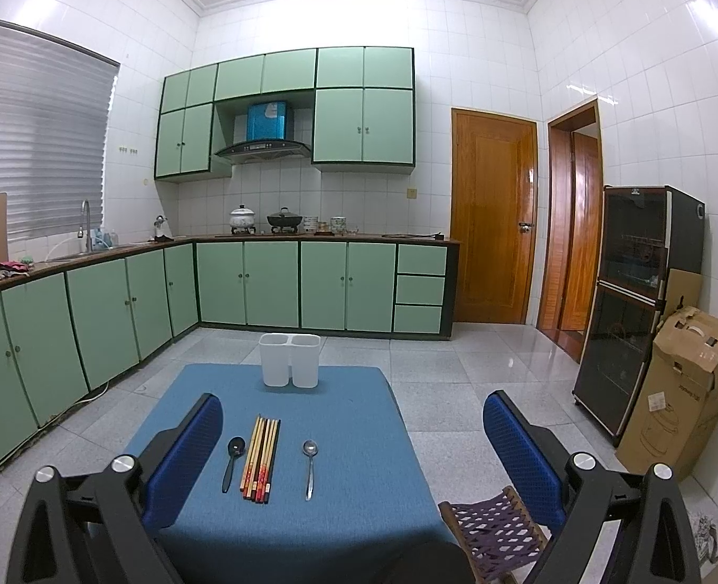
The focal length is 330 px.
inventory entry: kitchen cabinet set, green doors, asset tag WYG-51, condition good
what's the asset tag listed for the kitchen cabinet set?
the asset tag is WYG-51.
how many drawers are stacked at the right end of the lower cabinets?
three drawers
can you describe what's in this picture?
a tiled kitchen with green cabinets and wooden doors, with a blue-covered table in front holding chopsticks, two spoons and a white holder, and black and blue gripper parts at the edges.
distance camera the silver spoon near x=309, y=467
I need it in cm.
51.2
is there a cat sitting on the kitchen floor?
no, there isn't
